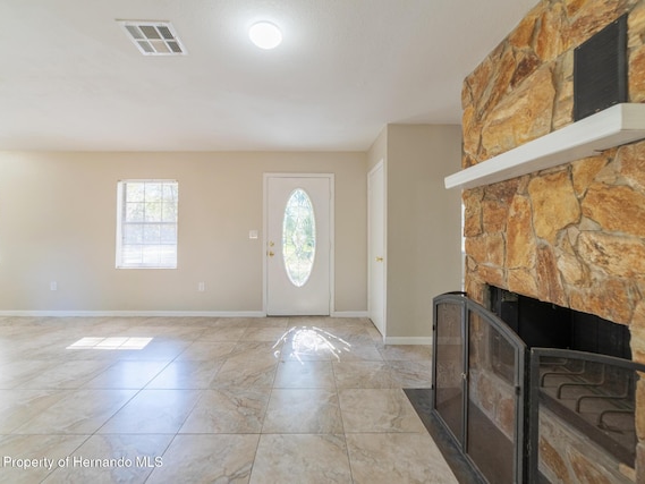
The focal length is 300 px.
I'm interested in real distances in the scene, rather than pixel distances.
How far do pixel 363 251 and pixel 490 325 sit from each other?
2.98 m

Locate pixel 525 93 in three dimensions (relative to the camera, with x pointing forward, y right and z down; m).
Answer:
(1.66, 1.13, -0.83)

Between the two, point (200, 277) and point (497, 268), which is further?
point (200, 277)

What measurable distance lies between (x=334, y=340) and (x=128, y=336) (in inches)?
100.0

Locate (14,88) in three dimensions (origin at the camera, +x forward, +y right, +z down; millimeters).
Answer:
(2600, -2741, -1359)

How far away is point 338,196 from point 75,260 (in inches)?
163

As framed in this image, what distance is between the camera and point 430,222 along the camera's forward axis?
11.2 ft

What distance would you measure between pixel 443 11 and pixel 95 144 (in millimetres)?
4620

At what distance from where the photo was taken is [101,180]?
4.49m

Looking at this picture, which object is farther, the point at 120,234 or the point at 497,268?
the point at 120,234

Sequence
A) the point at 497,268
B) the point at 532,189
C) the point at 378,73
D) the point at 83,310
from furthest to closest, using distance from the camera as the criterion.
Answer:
the point at 83,310 > the point at 378,73 > the point at 497,268 > the point at 532,189

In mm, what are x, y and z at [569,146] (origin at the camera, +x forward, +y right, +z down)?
(1133, 937, -361)

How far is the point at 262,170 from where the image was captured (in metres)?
4.49

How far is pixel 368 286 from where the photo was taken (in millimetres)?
4433

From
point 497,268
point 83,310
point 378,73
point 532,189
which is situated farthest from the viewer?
point 83,310

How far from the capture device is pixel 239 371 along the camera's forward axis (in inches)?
107

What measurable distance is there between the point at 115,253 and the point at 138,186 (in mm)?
1089

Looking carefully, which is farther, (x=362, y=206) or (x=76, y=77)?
(x=362, y=206)

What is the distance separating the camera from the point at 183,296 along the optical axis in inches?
177

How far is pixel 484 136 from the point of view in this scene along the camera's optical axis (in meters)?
2.08

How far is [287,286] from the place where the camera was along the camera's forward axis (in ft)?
14.8

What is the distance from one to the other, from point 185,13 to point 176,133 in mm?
2245

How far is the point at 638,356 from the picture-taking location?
1.11 metres
